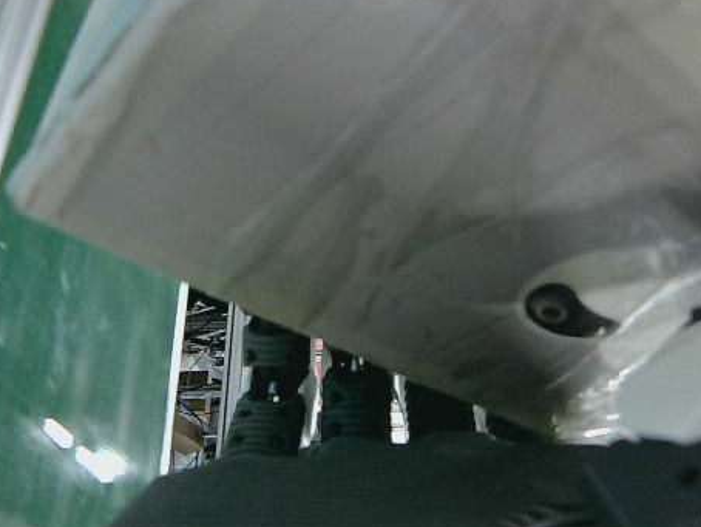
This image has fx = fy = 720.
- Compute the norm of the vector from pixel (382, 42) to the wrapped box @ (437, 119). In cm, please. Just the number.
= 1.2
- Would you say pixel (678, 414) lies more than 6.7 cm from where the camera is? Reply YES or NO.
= YES.
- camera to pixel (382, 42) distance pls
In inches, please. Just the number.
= 3.2
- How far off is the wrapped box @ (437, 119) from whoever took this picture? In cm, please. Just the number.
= 8.8
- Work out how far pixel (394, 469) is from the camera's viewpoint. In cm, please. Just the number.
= 10.2
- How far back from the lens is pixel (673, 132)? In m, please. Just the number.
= 0.088
